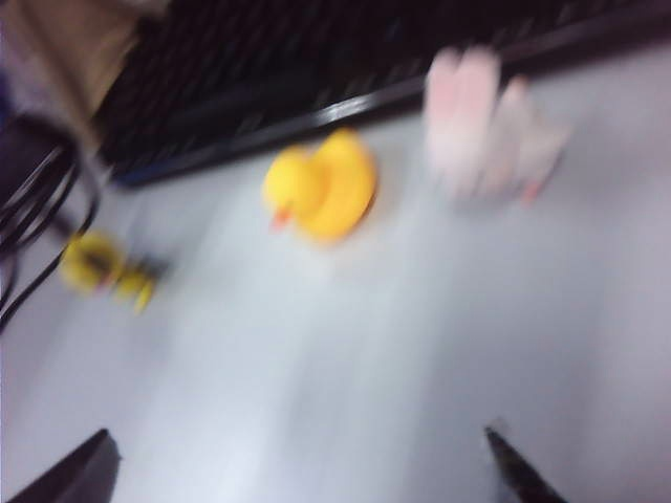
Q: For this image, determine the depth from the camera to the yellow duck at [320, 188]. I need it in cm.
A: The camera is 20.8 cm from the yellow duck at [320, 188].
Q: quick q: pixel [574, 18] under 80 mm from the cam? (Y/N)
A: N
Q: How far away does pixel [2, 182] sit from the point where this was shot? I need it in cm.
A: About 42.8 cm from the camera.
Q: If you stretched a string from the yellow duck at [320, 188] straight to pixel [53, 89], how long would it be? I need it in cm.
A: 28.1 cm
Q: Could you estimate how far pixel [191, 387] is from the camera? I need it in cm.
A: Pixel [191, 387] sits about 23.6 cm away.
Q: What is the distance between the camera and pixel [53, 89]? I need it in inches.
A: Its depth is about 14.4 in.
